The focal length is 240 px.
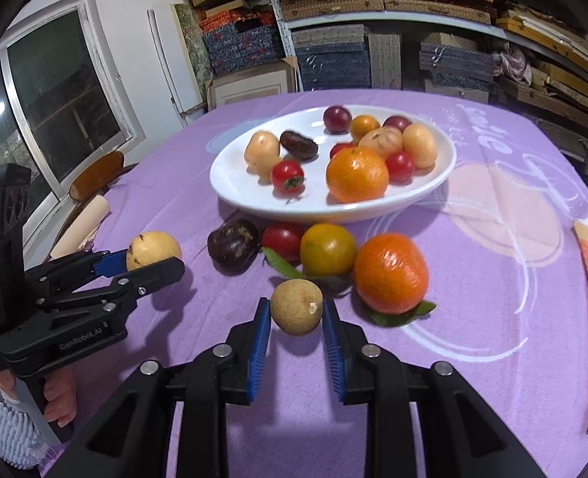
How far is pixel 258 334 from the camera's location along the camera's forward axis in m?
0.090

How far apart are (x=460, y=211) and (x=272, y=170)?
0.576 feet

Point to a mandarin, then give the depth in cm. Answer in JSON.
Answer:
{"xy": [390, 272], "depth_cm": 11.6}

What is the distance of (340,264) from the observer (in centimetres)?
13.8

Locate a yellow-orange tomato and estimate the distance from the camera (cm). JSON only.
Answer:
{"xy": [327, 249], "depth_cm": 14.1}

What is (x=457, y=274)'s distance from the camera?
5.58 inches

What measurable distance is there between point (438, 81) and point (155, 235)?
1309 millimetres

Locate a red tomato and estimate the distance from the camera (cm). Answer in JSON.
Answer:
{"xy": [282, 238], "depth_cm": 16.6}

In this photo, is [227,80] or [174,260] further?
[227,80]

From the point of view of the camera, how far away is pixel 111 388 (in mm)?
126

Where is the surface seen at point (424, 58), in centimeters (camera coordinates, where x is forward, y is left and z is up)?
(79.4, -63.0, 88.2)

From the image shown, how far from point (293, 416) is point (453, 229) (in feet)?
0.591

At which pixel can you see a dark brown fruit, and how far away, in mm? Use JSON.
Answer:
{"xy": [233, 244], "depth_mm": 179}

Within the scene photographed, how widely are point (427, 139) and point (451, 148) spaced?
28 mm

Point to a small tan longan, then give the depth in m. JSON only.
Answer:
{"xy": [296, 310], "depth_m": 0.110}

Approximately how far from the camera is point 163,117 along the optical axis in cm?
119.2

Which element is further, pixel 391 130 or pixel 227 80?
pixel 227 80

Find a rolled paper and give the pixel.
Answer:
(87, 222)

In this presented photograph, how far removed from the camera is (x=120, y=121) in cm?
102.0

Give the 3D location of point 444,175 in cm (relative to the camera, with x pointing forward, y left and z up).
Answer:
(15.0, -11.2, 4.8)

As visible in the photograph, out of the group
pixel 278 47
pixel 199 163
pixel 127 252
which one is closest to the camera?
pixel 127 252

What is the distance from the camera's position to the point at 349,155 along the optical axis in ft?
0.549

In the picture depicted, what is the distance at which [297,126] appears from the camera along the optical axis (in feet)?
1.061
